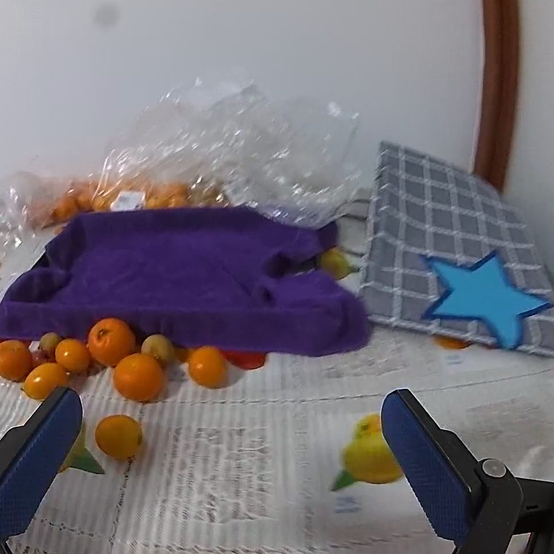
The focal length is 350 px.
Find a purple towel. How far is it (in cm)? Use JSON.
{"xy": [201, 277], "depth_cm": 39.3}
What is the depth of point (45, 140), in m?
0.584
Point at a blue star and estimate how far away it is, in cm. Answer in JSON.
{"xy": [482, 293], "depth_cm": 31.0}
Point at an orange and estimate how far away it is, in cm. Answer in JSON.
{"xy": [137, 375], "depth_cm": 26.2}
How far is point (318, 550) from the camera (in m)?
0.168
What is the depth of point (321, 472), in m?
0.213
